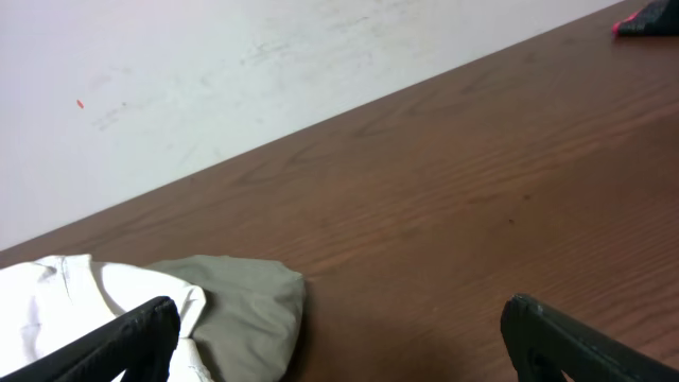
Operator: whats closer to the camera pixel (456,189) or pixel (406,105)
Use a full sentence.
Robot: Of the two, pixel (456,189) and pixel (406,105), the one nearest the camera is pixel (456,189).
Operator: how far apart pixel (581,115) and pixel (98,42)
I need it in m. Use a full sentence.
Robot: The distance from pixel (581,115) to pixel (98,42) is 0.650 m.
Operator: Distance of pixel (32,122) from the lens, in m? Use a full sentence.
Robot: As far as I can tell, pixel (32,122) is 0.497 m from the camera.
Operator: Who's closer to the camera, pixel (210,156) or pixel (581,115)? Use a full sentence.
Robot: Out of pixel (210,156) and pixel (581,115), closest to the camera is pixel (581,115).
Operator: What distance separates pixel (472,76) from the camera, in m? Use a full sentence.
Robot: From the lens, pixel (472,76) is about 0.604 m away.
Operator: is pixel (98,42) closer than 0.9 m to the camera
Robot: Yep.
